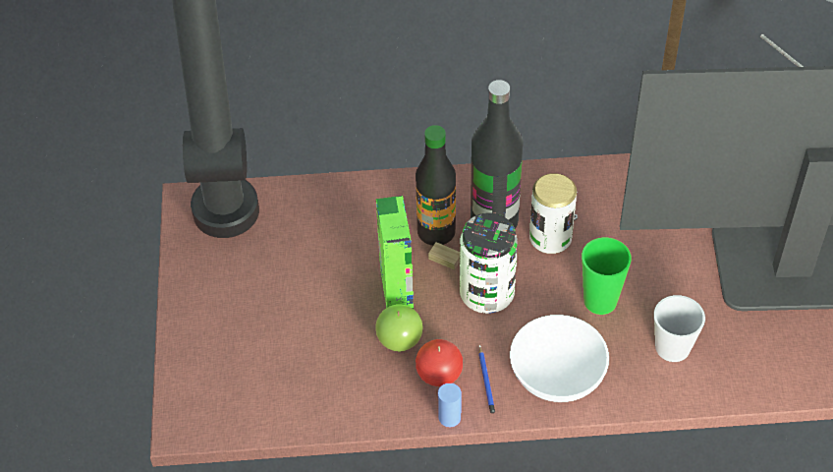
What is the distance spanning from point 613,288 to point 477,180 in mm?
259

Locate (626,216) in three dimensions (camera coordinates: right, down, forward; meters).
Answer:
(0.306, -0.028, 2.153)

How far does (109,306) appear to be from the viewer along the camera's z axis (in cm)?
303.4

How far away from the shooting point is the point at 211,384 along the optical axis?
215.0 centimetres

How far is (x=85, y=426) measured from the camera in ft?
9.396

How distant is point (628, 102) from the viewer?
3347 millimetres

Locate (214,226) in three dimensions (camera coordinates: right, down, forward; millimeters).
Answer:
(-313, -14, 2287)

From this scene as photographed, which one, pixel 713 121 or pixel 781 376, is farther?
pixel 781 376

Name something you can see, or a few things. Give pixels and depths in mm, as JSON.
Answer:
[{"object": "can", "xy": [552, 212], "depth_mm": 2197}, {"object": "cup", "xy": [604, 273], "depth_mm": 2213}]

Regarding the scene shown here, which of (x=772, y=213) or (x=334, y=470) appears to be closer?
(x=772, y=213)

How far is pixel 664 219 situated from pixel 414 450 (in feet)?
2.850

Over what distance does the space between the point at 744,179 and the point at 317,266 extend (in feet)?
2.151

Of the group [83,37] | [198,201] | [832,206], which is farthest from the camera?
[83,37]

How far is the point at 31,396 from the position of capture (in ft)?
9.536

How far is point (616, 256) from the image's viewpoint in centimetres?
217.5

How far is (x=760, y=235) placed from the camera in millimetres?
2283

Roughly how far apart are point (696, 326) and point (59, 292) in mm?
1471

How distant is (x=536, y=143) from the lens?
3.280m
